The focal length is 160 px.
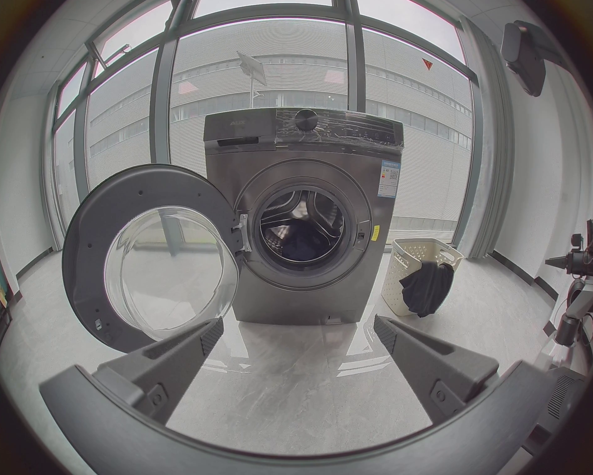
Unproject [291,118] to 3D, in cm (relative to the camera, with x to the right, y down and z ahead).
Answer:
(-1.4, -31.5, 37.1)

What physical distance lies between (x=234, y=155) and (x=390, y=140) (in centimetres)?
45.2

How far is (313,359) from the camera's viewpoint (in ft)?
1.82

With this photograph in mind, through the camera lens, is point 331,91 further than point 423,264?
Yes

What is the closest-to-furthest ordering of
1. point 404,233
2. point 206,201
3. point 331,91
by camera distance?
point 206,201 < point 331,91 < point 404,233

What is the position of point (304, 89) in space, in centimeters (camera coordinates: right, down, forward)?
(5.8, -105.4, 89.9)

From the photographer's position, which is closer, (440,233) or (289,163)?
(289,163)

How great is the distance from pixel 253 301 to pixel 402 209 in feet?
4.66

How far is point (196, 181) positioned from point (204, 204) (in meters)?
0.06

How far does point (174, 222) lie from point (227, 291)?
0.21 meters

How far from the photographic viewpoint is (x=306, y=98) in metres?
0.93

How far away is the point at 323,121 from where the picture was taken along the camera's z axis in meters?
0.37

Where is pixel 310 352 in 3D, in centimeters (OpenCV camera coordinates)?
(5.9, 47.5, 58.2)

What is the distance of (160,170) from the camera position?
23.7 cm

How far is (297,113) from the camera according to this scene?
35.8 cm

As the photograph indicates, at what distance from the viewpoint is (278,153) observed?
41.0 cm

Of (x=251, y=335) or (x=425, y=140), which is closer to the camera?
(x=251, y=335)

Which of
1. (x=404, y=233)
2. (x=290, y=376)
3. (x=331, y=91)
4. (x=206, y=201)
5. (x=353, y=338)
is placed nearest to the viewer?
(x=206, y=201)

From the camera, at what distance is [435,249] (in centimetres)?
80.5

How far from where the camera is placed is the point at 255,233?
0.52 m

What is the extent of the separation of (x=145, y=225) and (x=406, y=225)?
1.76 meters

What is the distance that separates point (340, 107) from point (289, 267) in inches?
45.04

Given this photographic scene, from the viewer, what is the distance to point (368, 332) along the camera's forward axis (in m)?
0.66
